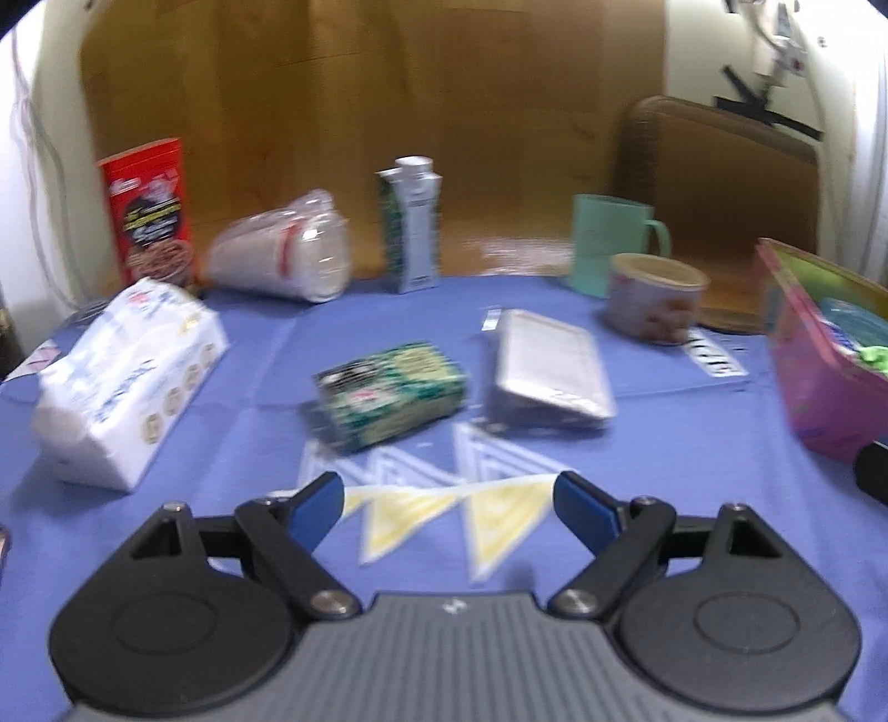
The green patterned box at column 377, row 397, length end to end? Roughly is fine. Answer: 3 inches end to end.
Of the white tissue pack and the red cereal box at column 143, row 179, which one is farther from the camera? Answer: I'd go with the red cereal box.
